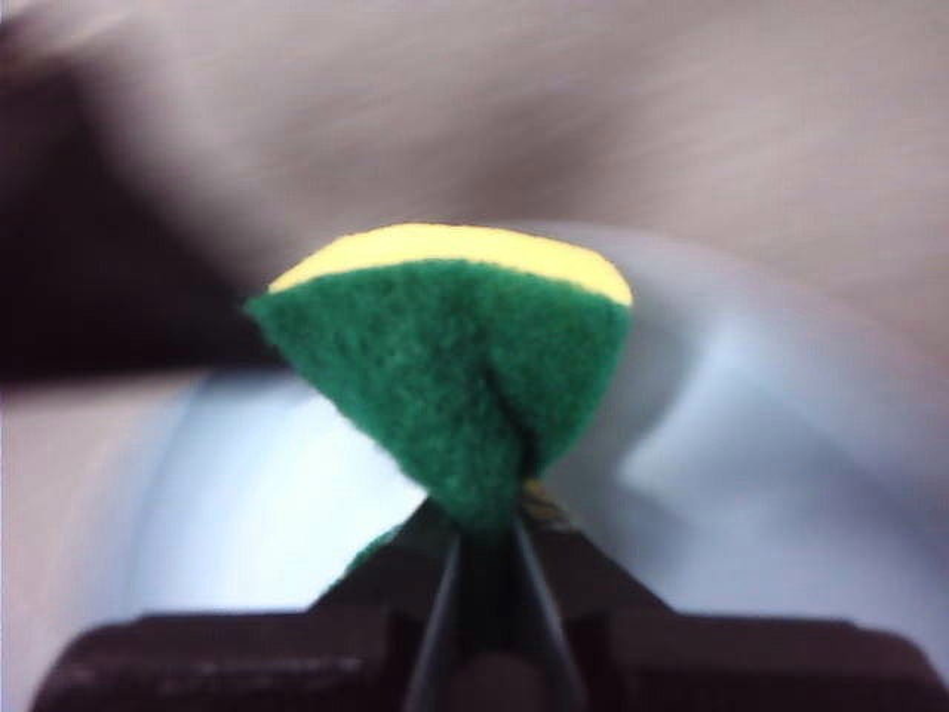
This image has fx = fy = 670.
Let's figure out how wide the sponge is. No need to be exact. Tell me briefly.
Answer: 5 centimeters wide.
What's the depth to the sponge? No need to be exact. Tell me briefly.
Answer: It's 10 centimeters away.
